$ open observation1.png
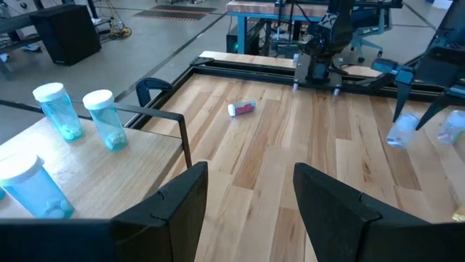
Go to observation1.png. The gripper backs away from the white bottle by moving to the left.
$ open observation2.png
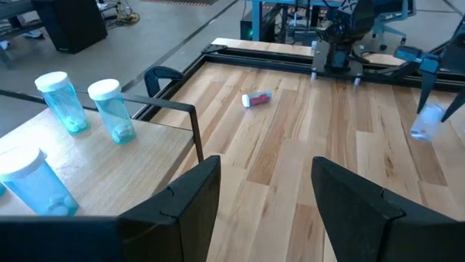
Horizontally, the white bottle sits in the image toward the right.
